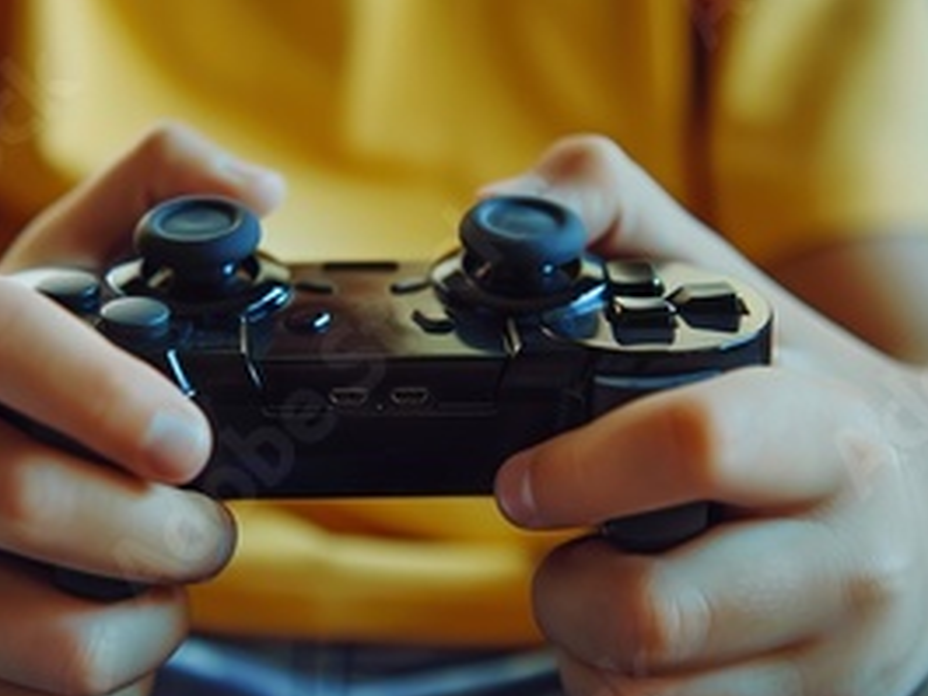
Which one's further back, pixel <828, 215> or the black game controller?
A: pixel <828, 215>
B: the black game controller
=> A
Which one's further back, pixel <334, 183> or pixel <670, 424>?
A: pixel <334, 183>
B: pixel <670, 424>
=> A
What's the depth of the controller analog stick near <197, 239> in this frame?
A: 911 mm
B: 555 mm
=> B
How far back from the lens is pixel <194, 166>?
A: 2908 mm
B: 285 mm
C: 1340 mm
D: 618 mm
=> D
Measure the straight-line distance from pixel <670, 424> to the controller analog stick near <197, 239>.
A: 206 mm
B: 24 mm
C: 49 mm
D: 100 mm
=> D
